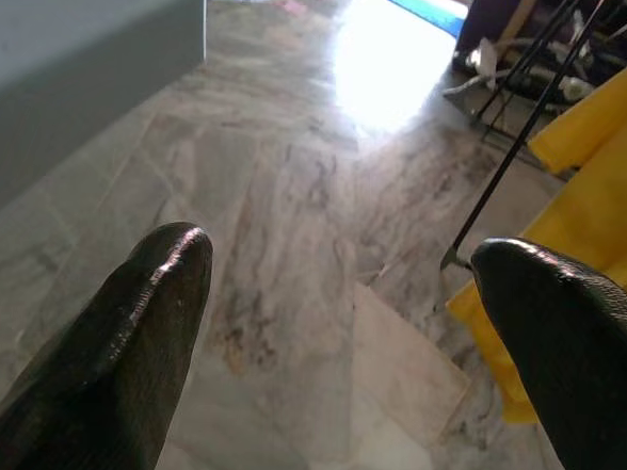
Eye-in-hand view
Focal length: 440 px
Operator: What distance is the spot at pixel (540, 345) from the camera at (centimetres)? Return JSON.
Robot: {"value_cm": 7.8}
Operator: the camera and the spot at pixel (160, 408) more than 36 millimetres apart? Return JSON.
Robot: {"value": true}
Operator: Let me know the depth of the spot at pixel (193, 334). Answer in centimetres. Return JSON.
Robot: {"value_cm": 9.0}
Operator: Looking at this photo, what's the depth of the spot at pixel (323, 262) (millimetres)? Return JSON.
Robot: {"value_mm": 1059}
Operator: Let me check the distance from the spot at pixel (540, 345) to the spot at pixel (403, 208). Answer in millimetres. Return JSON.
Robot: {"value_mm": 1211}
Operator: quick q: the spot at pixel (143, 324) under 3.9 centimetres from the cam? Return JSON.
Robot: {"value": false}
